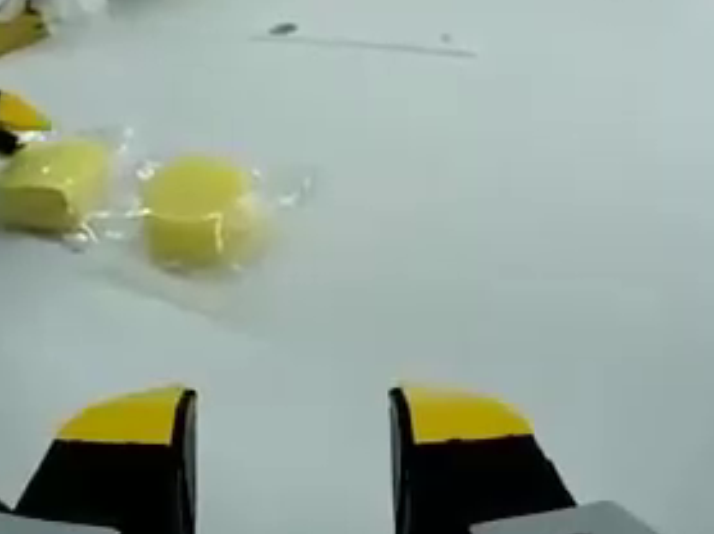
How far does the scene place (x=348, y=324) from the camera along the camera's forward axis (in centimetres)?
31.5

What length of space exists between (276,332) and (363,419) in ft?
0.250

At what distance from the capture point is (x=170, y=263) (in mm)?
355

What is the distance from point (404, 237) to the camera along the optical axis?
363mm

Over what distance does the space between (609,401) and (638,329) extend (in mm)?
54

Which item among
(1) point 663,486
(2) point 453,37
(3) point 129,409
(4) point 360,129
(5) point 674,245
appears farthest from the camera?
(2) point 453,37

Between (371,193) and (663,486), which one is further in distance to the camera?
(371,193)

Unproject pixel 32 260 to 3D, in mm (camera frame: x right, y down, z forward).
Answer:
(-242, 5, 358)

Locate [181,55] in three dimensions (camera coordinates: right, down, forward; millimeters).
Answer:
(-214, -256, 602)

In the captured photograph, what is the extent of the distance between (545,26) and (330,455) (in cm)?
57.4

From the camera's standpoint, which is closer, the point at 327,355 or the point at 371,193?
the point at 327,355

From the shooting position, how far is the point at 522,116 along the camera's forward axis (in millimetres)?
460

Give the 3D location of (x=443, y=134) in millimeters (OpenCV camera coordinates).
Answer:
(74, -109, 446)

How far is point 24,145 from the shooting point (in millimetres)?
397

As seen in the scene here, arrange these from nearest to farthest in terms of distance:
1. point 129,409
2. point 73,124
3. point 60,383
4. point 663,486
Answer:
point 129,409 < point 663,486 < point 60,383 < point 73,124

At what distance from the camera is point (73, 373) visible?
29.0cm

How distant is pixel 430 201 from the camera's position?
388mm

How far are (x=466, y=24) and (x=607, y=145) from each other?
29.0cm

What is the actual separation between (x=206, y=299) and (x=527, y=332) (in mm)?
194

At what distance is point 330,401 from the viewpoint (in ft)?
0.918

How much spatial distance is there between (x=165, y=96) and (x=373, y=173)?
265 mm

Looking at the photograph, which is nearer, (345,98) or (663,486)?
(663,486)

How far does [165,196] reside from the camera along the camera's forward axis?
0.351 metres
